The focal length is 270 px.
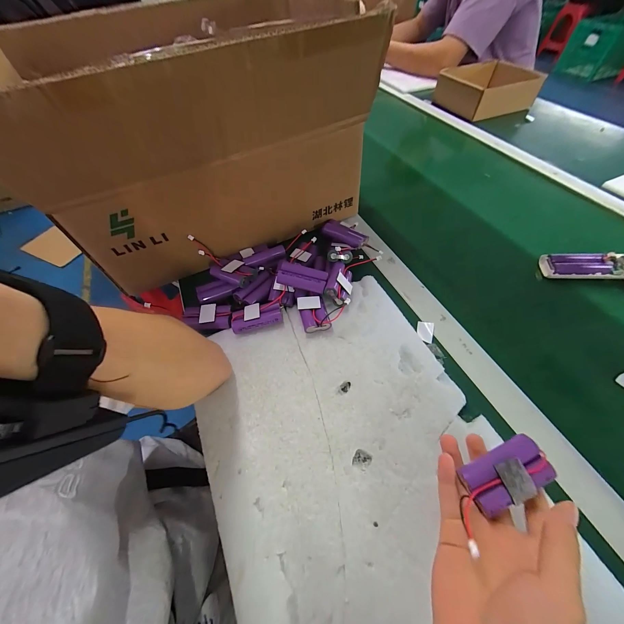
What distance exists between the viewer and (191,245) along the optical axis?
38.4 centimetres

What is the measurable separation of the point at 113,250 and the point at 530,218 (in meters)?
0.77

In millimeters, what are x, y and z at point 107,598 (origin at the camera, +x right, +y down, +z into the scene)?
(-167, 233, 217)

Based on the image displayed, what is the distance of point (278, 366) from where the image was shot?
12.84 inches

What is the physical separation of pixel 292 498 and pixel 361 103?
45.6cm

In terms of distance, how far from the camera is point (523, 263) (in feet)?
1.47

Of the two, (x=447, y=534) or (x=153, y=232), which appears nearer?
(x=447, y=534)

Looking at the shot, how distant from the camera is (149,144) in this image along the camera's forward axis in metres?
0.27

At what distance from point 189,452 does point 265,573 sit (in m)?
0.28

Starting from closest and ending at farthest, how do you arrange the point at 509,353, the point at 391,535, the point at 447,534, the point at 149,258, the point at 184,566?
1. the point at 447,534
2. the point at 391,535
3. the point at 184,566
4. the point at 149,258
5. the point at 509,353

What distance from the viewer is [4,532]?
15.4 cm

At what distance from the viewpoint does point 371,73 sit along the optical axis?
0.999ft

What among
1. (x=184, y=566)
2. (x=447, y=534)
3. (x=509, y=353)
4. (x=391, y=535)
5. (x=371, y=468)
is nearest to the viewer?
(x=447, y=534)

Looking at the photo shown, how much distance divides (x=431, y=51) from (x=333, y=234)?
3.012 feet

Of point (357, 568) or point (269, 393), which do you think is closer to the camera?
point (357, 568)

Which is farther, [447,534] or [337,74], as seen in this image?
[337,74]

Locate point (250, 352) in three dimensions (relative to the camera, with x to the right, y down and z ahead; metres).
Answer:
(-0.079, 0.051, 0.341)

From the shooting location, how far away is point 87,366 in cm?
13.1

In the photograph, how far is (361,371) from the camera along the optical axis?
31.9 centimetres

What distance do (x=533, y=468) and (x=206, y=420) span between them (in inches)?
12.01

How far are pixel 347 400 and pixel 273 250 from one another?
0.817 feet

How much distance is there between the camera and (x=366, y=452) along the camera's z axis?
0.27 m

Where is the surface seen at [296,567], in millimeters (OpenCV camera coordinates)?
(-13, 213, 223)
